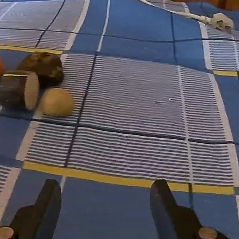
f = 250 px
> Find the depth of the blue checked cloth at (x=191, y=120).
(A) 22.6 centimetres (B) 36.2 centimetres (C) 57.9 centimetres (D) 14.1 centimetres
A
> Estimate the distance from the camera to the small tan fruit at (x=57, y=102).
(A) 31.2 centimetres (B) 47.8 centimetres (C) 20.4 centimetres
C
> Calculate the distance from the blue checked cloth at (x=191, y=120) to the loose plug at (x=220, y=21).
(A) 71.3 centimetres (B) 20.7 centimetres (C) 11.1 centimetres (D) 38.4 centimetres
B
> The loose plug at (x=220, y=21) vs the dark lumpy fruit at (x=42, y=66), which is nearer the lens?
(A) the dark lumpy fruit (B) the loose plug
A
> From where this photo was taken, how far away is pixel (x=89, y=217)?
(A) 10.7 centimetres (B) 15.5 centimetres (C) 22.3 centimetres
B
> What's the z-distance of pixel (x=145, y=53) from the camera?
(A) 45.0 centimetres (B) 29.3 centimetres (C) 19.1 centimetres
B
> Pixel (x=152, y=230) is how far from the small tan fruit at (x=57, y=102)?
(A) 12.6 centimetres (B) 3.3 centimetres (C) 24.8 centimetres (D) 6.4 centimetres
A
